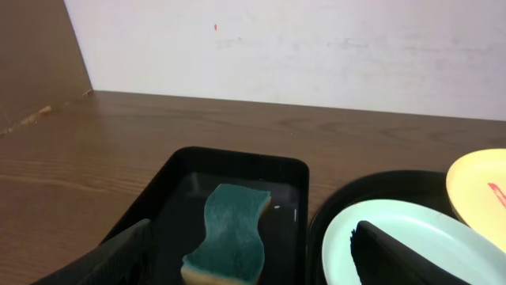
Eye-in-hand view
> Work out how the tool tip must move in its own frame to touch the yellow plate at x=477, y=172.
Right: 29.7 centimeters, down: 11.3 centimeters, forward: 21.7 centimeters.
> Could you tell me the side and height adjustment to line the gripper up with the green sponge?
Left: 2.6 centimeters, down: 12.6 centimeters.
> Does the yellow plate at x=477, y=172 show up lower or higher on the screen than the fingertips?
Higher.
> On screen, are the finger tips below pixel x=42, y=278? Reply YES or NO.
NO.
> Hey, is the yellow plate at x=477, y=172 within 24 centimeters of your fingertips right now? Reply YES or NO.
NO.
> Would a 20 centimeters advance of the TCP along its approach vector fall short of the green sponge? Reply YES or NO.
NO.
